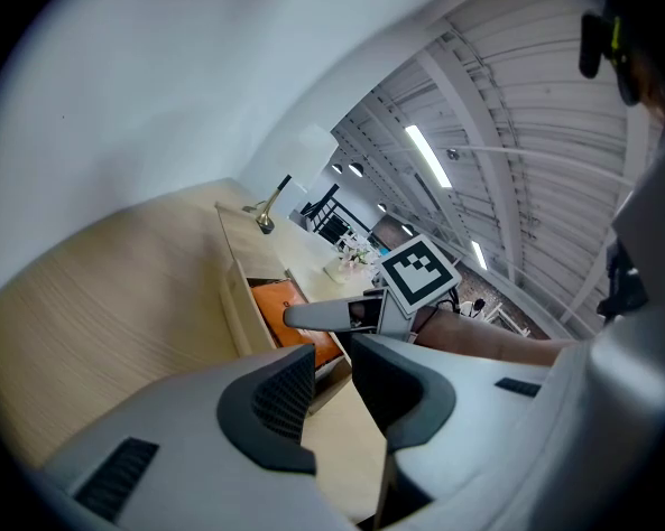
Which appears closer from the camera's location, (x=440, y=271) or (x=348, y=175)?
(x=440, y=271)

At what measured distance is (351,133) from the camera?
3777 mm

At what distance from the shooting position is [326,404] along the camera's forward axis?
0.250 meters

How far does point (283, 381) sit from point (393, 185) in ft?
16.051

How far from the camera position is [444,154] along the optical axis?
2321mm

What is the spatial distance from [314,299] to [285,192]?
4.925 ft

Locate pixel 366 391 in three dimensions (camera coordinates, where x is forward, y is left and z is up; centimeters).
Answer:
(8.9, -2.0, -7.6)

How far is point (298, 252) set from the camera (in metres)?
0.635

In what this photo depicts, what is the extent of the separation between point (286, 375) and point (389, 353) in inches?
2.02

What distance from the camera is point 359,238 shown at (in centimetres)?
66.3

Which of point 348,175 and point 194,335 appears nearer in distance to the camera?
point 194,335

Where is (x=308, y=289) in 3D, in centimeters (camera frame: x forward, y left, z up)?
(49.7, 6.9, -7.2)

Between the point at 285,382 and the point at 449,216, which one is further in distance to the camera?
the point at 449,216

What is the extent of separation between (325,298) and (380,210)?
15.093 ft

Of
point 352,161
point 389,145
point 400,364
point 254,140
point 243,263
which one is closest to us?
point 400,364

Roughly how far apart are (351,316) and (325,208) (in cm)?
429.0

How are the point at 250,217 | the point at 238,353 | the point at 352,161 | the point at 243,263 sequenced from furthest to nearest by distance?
the point at 352,161 → the point at 250,217 → the point at 243,263 → the point at 238,353

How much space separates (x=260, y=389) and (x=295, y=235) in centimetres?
72.1

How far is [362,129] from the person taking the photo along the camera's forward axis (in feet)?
11.903

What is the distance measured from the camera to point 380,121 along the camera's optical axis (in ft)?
8.092

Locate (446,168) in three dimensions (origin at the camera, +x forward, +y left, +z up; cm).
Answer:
(261.7, -223.4, 185.4)

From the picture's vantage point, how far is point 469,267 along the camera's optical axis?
13.264 ft

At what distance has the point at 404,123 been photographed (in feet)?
7.839
